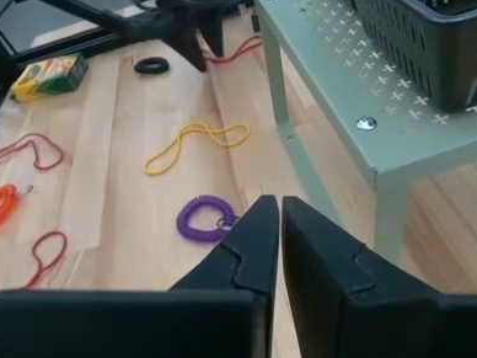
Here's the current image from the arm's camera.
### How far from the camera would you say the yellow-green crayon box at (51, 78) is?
59.6 cm

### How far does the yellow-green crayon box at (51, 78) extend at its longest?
11.3 cm

